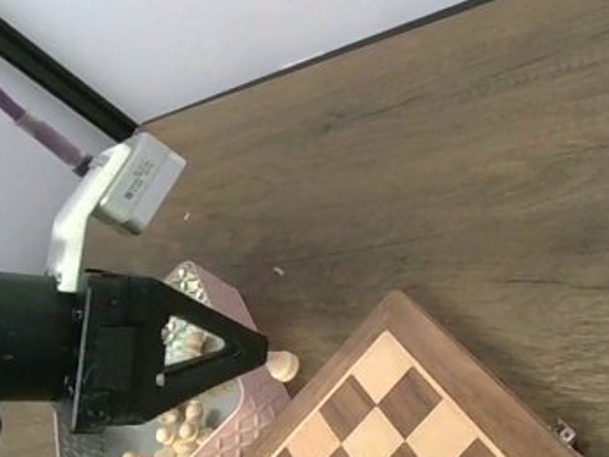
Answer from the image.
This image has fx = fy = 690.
Camera distance of the spot at x=432, y=65?
A: 1.152 metres
B: 0.803 metres
C: 0.559 metres
C: 0.559 metres

From the camera, how far is the spot at x=204, y=280?
A: 1.084 metres
B: 0.520 metres
C: 0.751 metres
D: 1.565 metres
B: 0.520 metres

The spot at x=39, y=294 and the spot at x=222, y=188: which of them is farther from the lens?
A: the spot at x=222, y=188
B: the spot at x=39, y=294
A: the spot at x=222, y=188

What is the depth value of the spot at x=285, y=227?
A: 0.979 metres
B: 1.669 metres
C: 0.574 metres
C: 0.574 metres

I'd like the distance from the camera to the spot at x=462, y=132.
A: 0.256 metres
B: 0.490 metres
B: 0.490 metres

